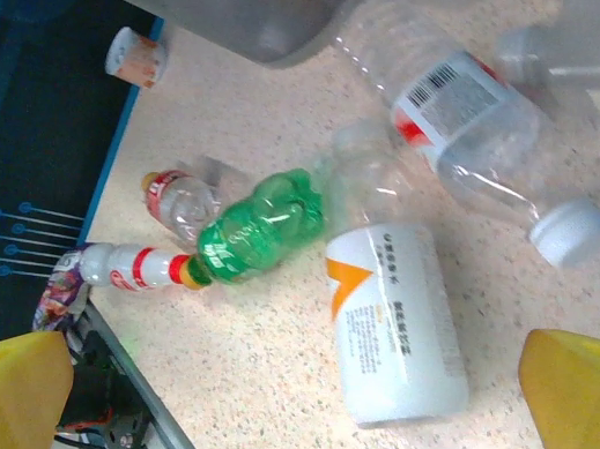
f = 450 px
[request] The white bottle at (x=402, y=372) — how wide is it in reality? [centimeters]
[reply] 6.1
